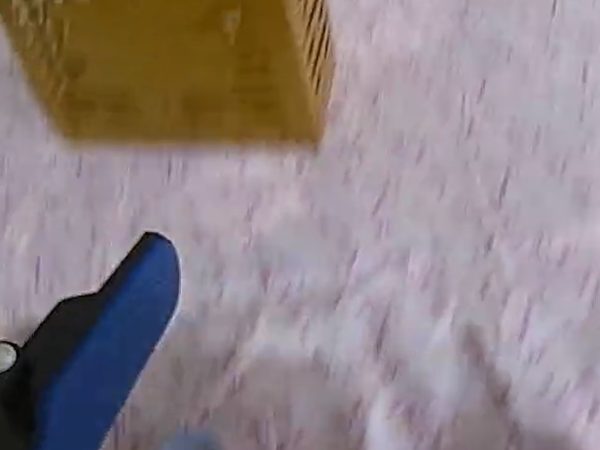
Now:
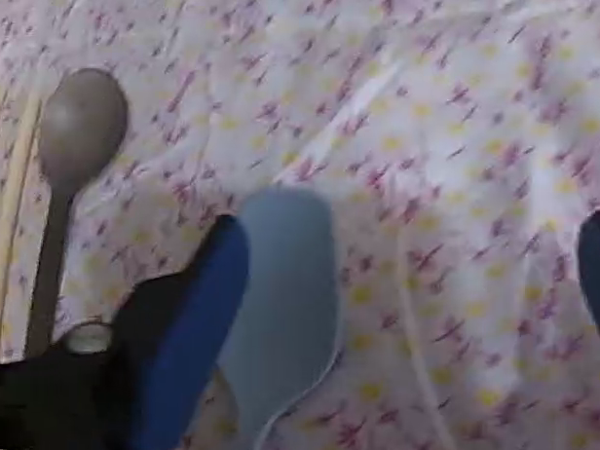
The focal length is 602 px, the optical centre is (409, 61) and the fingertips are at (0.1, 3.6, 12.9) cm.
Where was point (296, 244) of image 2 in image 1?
out of view
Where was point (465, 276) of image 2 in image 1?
out of view
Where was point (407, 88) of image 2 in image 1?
[278, 351]
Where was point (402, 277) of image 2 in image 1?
out of view
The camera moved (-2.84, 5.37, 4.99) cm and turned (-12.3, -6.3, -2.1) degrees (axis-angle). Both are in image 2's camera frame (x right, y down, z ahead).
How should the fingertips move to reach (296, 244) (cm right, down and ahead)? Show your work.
Match in image 1: out of view, so can't triangulate
Depth by eye ≈ 14.1 cm
Right of the camera ≈ -2.8 cm
Down from the camera ≈ 4.5 cm
From the fingertips = (right, down, depth) - fingertips = (-2.8, 4.5, 14.1) - (0.1, 3.6, 12.9) = (-2.9, 0.9, 1.2) cm
Between the fingers? maybe
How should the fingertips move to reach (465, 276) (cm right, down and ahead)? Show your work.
Match in image 1: out of view, so can't triangulate
Depth by eye ≈ 13.9 cm
Right of the camera ≈ 1.3 cm
Down from the camera ≈ 5.2 cm
From the fingertips = (right, down, depth) - fingertips = (1.3, 5.2, 13.9) - (0.1, 3.6, 12.9) = (1.2, 1.6, 1.0) cm
Between the fingers? maybe
